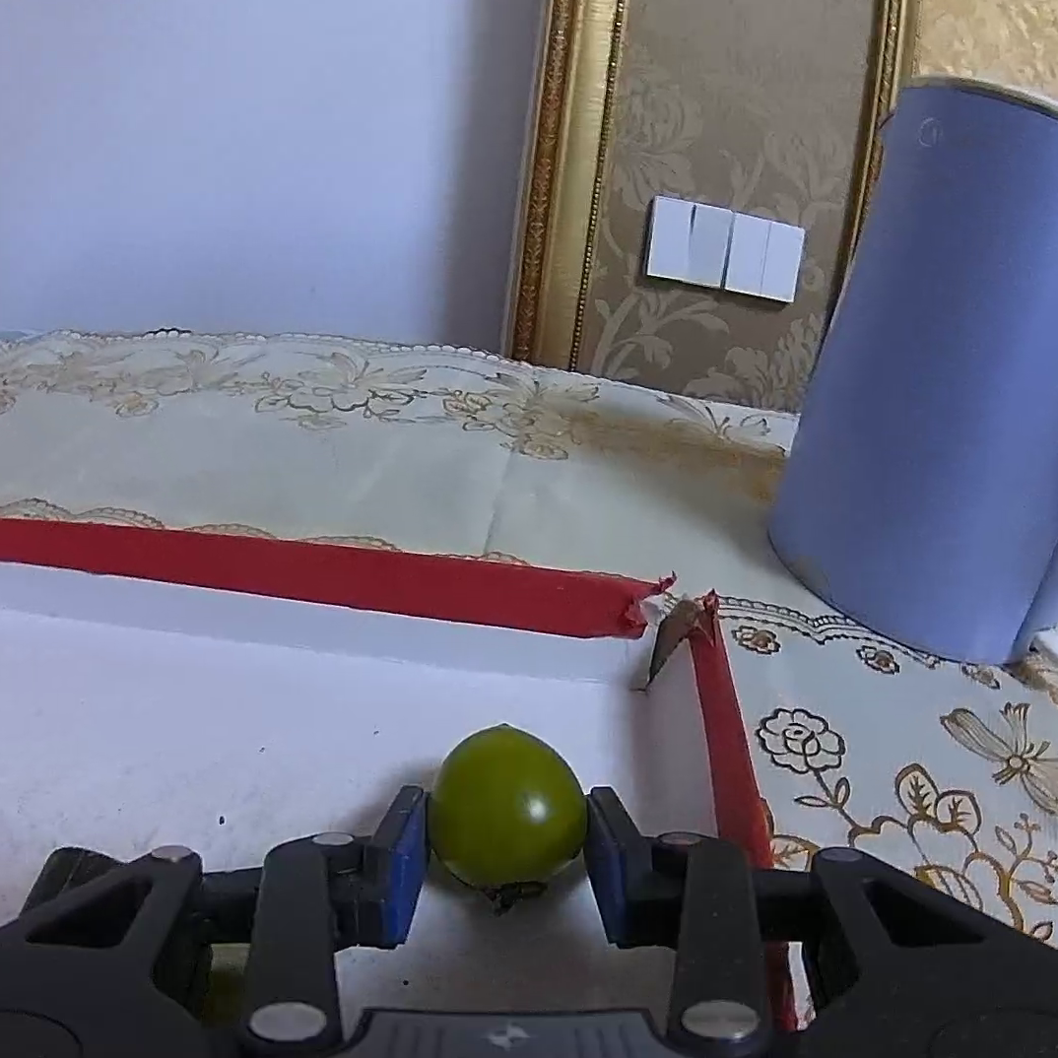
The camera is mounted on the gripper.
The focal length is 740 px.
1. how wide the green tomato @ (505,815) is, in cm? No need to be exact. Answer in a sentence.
The estimated width of the green tomato @ (505,815) is 3cm.
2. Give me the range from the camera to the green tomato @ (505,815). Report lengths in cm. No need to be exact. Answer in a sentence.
The estimated depth of the green tomato @ (505,815) from the camera is 12cm.
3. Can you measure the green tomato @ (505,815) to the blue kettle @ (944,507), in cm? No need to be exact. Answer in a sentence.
The blue kettle @ (944,507) lies at a distance from the green tomato @ (505,815) of about 21cm.
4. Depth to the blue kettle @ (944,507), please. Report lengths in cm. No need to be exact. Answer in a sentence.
Measured from the camera, the blue kettle @ (944,507) is 23cm away.
